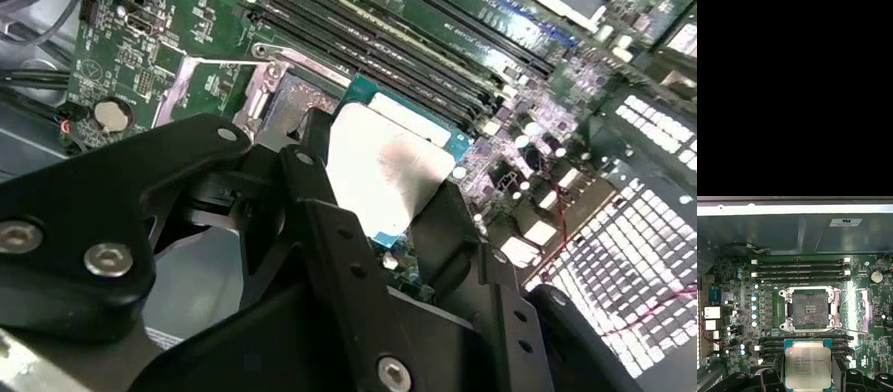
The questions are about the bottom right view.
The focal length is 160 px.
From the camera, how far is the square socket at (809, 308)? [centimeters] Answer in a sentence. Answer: It's 26.9 centimetres away.
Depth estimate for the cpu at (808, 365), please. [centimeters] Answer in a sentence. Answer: That's 14.9 centimetres.
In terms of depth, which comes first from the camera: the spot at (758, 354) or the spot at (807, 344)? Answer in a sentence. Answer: The spot at (807, 344) sits closer.
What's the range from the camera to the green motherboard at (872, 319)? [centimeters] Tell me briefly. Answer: 27.1 centimetres, roughly.
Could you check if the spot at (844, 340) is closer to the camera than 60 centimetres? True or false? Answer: true
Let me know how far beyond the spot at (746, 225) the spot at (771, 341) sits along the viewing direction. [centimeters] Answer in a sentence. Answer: It's 9.8 centimetres deeper.
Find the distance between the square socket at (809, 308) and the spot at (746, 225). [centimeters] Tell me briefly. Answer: approx 15.7 centimetres
